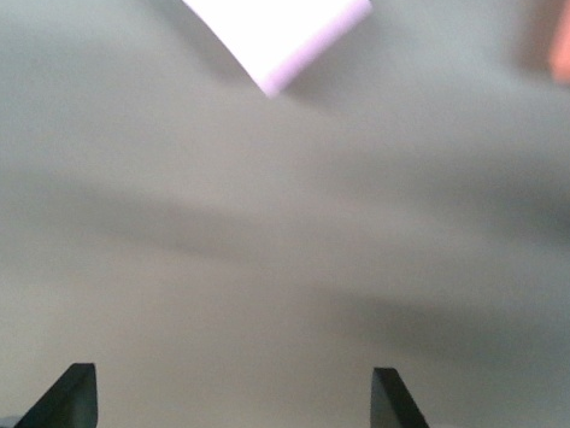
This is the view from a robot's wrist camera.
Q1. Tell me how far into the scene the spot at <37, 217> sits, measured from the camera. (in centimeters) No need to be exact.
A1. Estimated at 29 cm.

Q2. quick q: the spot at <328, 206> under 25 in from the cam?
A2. Yep

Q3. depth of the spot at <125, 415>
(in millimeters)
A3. It's 337 mm away.

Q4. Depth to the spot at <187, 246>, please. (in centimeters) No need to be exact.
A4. It's roughly 29 cm from the lens.

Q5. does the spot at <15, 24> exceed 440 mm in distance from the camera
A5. Nope

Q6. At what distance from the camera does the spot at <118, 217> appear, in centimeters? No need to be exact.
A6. It's roughly 29 cm from the lens.

